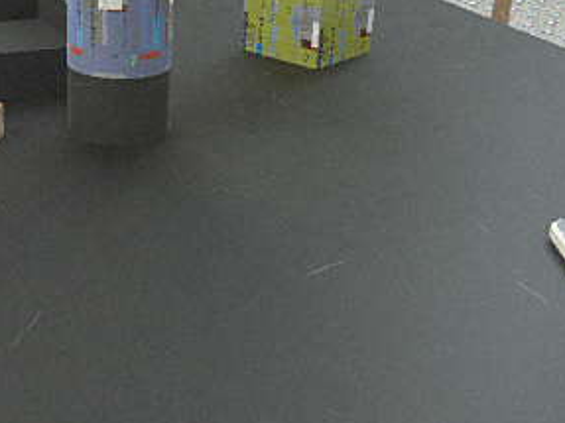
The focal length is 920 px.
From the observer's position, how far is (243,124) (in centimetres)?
57.0

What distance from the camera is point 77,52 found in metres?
0.51

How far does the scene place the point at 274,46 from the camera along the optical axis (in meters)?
0.70

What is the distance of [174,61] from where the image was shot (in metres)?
0.68

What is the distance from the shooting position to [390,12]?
2.883 feet

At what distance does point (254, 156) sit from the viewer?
52.4cm

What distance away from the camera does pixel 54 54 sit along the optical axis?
58.6cm
